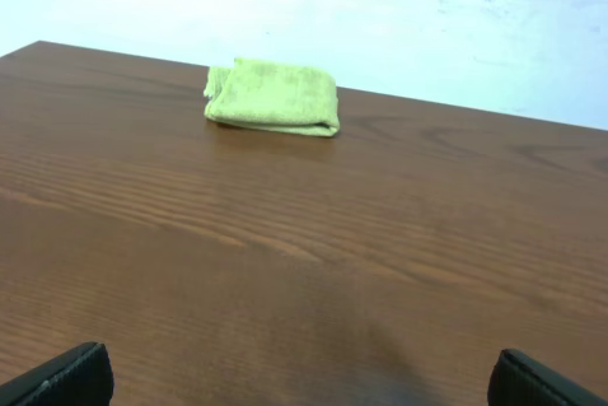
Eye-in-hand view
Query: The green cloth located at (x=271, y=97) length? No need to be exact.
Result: 152 millimeters.
